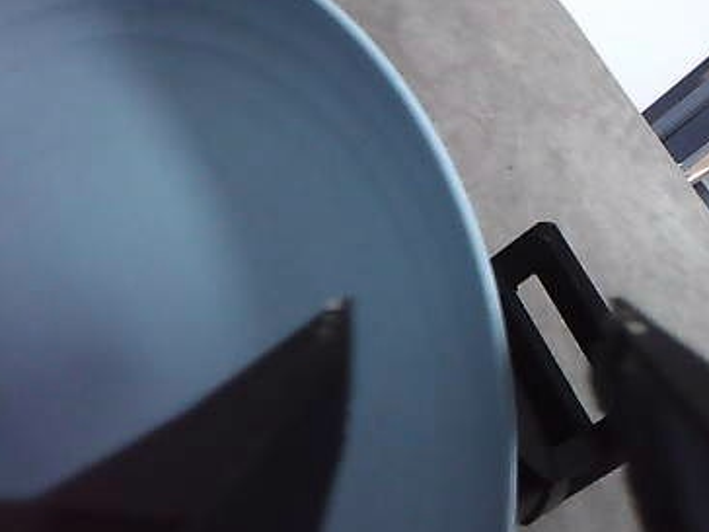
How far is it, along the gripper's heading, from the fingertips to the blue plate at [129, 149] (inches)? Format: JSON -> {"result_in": 2.9}
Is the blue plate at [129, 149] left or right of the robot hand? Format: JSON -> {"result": "left"}
